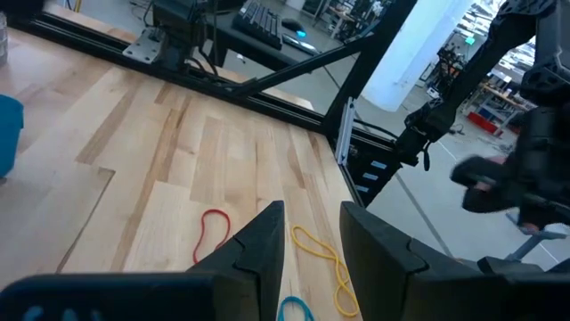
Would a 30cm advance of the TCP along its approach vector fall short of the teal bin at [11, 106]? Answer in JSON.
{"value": false}
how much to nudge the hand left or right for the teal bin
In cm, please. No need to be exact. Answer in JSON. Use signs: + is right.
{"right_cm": -26}
